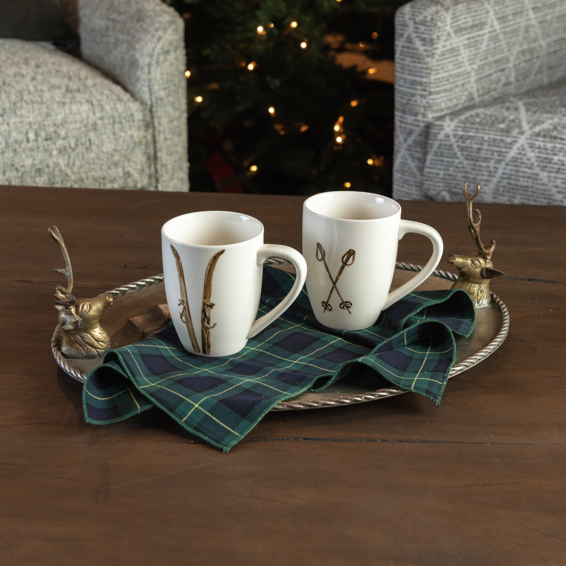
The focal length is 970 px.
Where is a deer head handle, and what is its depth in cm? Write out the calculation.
Position in the image: (79, 315)
Opposite edges: (54, 226), (90, 357)
Apparent size = √((90 − 54)² + (357 − 226)²) = 136 px
Actual size ≈ 11.8 cm
Depth = focal length × actual size ÷ apparent size = 970 × 11.8 ÷ 136 = 84.2 cm
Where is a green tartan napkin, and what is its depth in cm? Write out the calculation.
Position in the image: (278, 362)
Opposite edges: (82, 402), (473, 325)
Apparent size = √((473 − 82)² + (402 − 325)²) = 399 px
Actual size ≈ 33.5 cm
Depth = focal length × actual size ÷ apparent size = 970 × 33.5 ÷ 399 = 81.4 cm
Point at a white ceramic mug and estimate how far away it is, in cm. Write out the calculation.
Position in the image: (220, 279)
Opposite edges: (215, 210), (223, 355)
Apparent size = √((223 − 215)² + (355 − 210)²) = 145 px
Actual size ≈ 12.3 cm
Depth = focal length × actual size ÷ apparent size = 970 × 12.3 ÷ 145 = 82.3 cm
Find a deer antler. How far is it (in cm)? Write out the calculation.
Position in the image: (67, 271)
Opposite edges: (55, 226), (67, 305)
Apparent size = √((67 − 55)² + (305 − 226)²) = 80 px
Actual size ≈ 6.9 cm
Depth = focal length × actual size ÷ apparent size = 970 × 6.9 ÷ 80 = 83.7 cm
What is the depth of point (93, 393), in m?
0.78
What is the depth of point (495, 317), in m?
0.92
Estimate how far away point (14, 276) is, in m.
1.04
